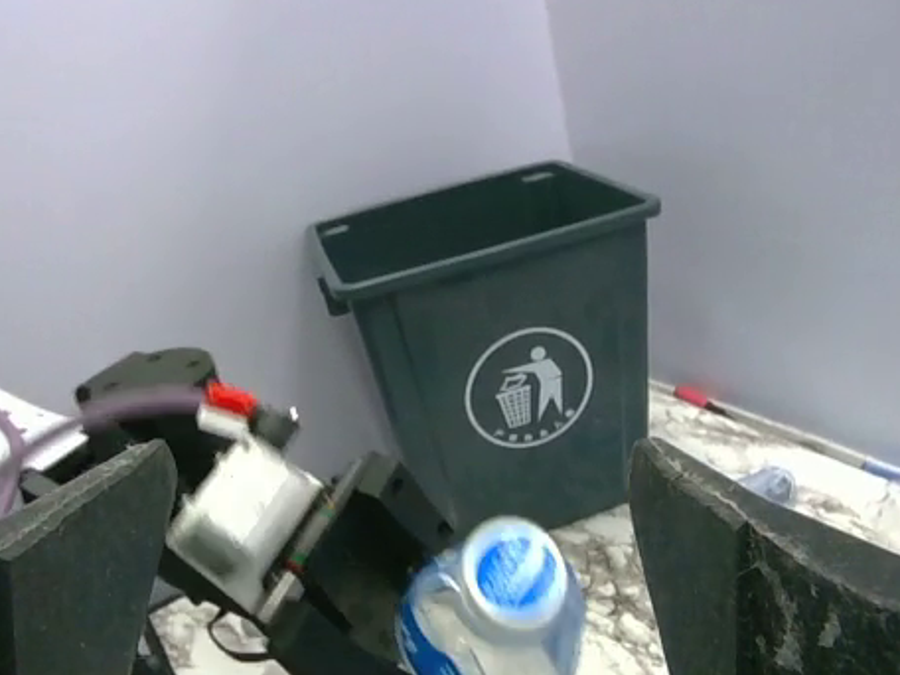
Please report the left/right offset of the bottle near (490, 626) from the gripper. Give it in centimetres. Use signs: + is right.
+2.5
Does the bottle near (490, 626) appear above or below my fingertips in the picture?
below
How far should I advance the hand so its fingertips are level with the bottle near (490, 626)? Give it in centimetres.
1.0
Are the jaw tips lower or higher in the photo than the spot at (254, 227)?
lower
